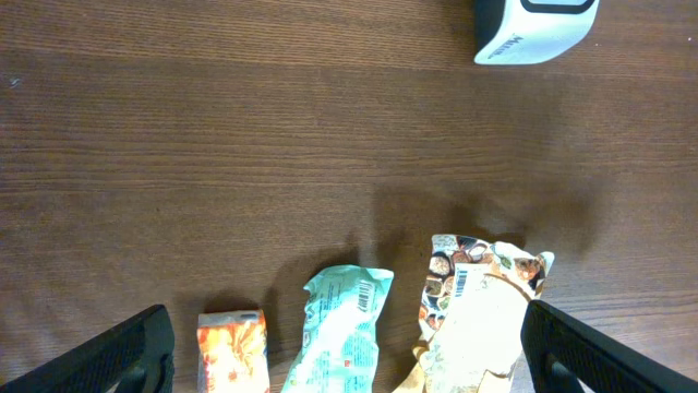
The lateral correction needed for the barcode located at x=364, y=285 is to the right.
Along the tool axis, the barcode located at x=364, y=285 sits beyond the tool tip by 15.6cm.
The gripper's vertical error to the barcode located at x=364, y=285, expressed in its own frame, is 11.8cm down.
